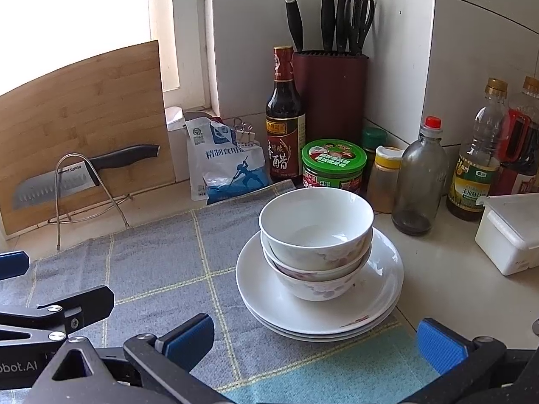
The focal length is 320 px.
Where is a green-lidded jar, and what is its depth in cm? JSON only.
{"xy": [334, 163], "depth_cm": 47.8}
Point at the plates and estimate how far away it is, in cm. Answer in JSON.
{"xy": [379, 294], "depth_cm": 33.1}
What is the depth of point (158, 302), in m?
0.352
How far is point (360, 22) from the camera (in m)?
0.432
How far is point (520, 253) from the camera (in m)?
0.365
